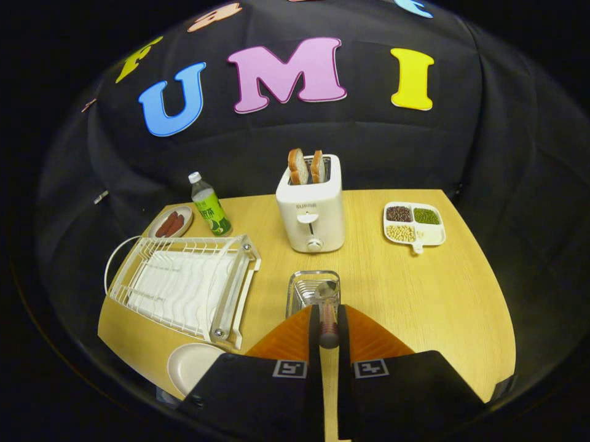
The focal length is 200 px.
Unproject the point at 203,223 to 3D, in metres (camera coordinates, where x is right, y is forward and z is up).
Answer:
(-0.303, 0.612, -0.007)

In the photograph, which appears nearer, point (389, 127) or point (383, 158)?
point (389, 127)

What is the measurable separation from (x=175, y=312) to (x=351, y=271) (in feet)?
1.333

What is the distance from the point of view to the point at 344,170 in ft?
2.191

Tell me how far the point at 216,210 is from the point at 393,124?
2.008 feet

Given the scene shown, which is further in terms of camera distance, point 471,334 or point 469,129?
point 469,129

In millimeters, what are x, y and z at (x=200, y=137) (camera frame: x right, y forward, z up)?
(-352, 603, 338)

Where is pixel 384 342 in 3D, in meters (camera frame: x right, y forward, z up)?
(0.043, 0.078, -0.073)

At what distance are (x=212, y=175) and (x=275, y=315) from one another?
2.027ft

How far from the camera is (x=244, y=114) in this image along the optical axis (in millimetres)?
548

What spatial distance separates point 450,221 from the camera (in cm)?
41.0

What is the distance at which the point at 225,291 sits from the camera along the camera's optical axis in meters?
0.311

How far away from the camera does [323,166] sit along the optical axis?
0.417 m

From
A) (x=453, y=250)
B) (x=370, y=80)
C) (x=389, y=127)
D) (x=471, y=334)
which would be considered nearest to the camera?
(x=471, y=334)

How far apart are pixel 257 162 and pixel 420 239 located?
572 millimetres

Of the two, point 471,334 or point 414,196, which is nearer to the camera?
point 471,334

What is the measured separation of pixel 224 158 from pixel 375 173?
548 millimetres

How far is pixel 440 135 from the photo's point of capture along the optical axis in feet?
1.720

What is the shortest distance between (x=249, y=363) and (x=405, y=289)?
1.115ft

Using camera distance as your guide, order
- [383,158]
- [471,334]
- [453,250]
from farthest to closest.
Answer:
[383,158] → [453,250] → [471,334]

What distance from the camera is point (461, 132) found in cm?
49.3

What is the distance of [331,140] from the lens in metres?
0.597

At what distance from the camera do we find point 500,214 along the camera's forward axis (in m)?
0.476
